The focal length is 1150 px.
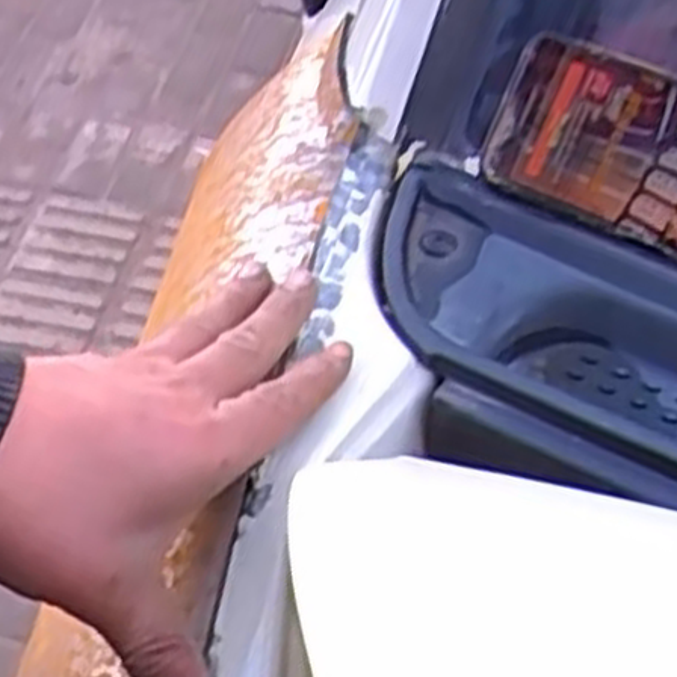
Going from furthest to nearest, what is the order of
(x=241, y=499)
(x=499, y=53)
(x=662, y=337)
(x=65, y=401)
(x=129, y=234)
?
(x=129, y=234), (x=499, y=53), (x=662, y=337), (x=241, y=499), (x=65, y=401)

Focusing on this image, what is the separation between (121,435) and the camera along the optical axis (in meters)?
0.401

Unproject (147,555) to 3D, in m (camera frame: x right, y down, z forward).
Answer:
(-0.067, 0.076, 0.405)

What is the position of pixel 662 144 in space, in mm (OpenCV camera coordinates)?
(148, -89, 518)

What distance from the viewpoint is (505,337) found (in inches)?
20.43

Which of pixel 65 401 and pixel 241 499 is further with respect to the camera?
pixel 241 499

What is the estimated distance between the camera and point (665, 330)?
1.675ft

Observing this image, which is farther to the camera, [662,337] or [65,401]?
[662,337]

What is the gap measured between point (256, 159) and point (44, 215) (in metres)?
1.459

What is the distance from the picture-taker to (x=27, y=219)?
2.015 meters

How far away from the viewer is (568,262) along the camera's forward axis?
535mm

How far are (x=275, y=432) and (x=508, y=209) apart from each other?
0.176 meters

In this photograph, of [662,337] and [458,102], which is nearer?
[662,337]

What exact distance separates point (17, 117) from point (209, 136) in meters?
0.362

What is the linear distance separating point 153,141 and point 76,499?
70.52 inches

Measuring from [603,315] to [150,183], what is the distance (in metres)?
1.622

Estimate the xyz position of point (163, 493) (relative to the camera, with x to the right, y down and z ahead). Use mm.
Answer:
(-61, 54, 405)

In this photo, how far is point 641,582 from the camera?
438 mm

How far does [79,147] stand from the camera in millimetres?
2134

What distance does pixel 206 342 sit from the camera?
0.480m

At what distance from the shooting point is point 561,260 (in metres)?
0.537

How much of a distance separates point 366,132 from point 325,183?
35mm

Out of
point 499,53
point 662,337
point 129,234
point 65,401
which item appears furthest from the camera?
point 129,234
